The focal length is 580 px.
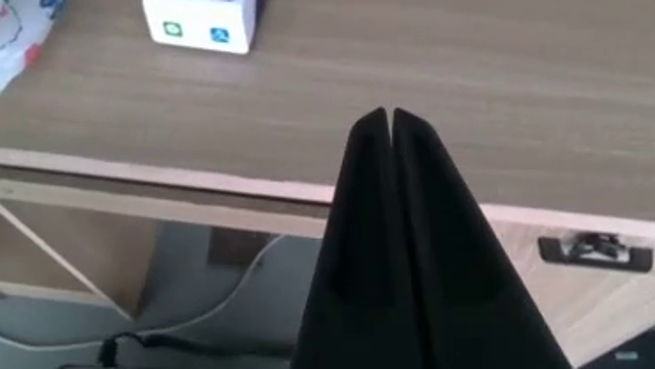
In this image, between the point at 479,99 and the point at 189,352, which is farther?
the point at 189,352

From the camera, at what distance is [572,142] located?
498 millimetres

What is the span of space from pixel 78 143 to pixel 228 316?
0.699 m

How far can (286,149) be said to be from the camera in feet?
1.620

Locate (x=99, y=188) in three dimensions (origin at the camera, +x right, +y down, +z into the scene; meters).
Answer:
(-0.226, 0.003, 0.580)

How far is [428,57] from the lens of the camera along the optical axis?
21.28 inches

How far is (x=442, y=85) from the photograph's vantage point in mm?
526

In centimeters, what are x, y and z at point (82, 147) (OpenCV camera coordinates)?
(-20.9, -3.2, 49.6)

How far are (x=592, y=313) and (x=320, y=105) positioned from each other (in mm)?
465

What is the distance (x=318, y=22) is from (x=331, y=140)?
13.9 centimetres

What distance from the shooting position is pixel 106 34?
0.560 metres

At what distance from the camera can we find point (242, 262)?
1185 millimetres

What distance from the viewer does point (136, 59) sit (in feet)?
1.785

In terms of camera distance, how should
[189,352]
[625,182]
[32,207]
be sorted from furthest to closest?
[189,352], [32,207], [625,182]

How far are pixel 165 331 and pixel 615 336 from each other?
78.5cm

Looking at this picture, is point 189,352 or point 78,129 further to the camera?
point 189,352

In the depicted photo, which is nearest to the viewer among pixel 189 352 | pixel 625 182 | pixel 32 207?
pixel 625 182

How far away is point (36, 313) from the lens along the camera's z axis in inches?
45.64

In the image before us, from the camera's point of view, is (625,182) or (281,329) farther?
(281,329)

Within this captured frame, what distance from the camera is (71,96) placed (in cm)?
52.2

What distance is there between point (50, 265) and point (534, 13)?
3.100ft

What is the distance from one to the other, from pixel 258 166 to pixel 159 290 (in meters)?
0.766

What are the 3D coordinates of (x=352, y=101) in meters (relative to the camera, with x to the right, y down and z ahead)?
(0.023, -0.075, 0.518)
